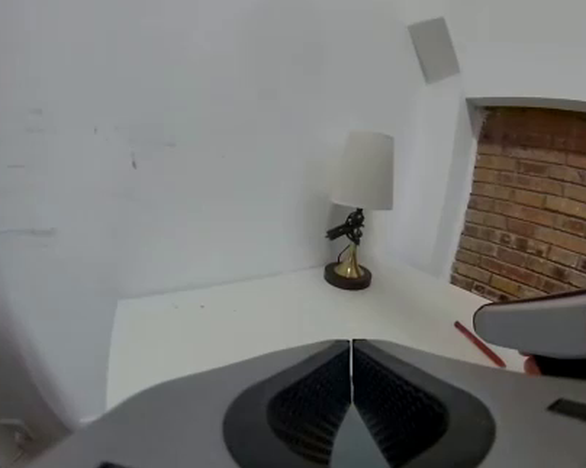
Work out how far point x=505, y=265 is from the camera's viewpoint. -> ~59.1 cm
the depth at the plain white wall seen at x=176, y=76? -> ~35.8 cm
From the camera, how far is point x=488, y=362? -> ~25.4 cm
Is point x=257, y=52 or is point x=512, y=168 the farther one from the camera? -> point x=512, y=168
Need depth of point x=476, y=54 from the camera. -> ~48.6 cm
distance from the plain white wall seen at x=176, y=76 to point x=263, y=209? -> ~33.3 cm
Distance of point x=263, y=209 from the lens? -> ~52.2 cm
